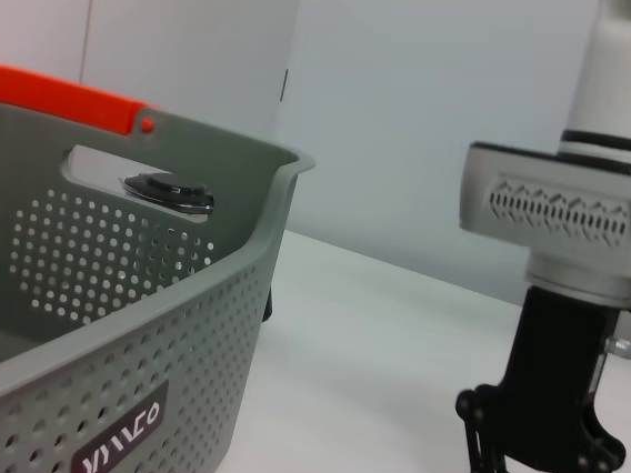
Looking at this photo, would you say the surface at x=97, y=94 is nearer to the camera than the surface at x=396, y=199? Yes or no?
Yes.
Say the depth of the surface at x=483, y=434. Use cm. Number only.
37.5
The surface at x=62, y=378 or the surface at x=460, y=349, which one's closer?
surface at x=62, y=378
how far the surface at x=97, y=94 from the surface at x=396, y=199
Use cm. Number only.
53.9
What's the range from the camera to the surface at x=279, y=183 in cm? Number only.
32.6
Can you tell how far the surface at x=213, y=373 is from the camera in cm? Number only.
32.6
